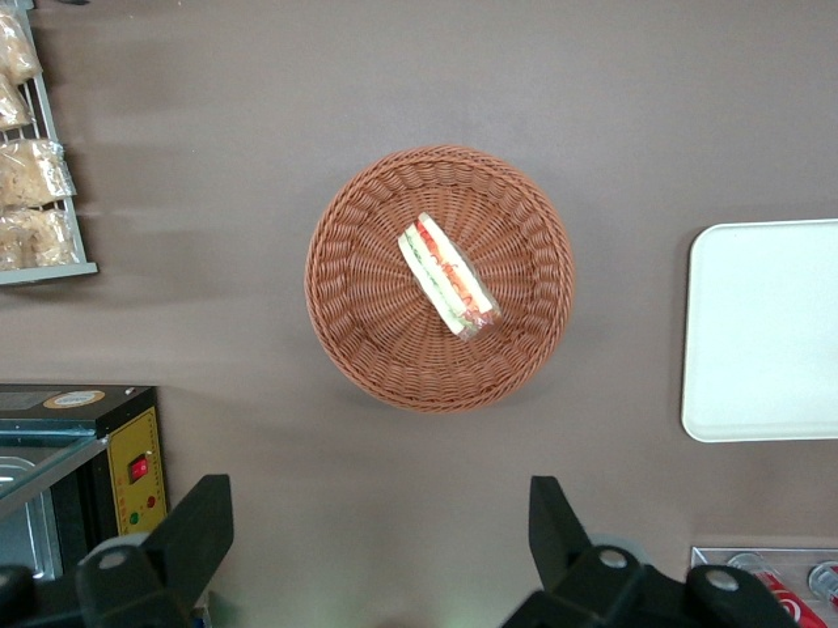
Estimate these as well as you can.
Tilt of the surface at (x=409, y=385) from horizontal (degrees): 53°
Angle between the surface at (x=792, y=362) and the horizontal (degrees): 0°
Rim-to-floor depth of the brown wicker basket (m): 0.047 meters
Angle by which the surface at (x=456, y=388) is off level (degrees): 52°
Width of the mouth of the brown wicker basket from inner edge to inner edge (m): 0.276 meters
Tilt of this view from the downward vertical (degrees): 10°
